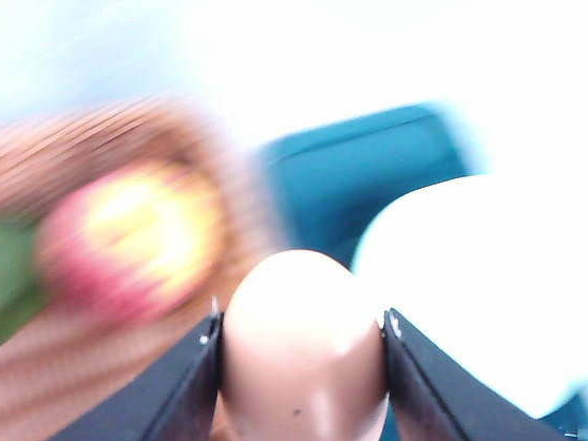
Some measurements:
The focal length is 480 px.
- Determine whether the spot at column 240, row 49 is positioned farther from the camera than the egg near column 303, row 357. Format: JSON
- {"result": true}
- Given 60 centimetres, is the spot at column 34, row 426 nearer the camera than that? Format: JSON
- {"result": true}
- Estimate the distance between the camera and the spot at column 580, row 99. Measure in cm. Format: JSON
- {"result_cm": 42.0}
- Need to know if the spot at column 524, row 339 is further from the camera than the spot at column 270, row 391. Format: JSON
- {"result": true}
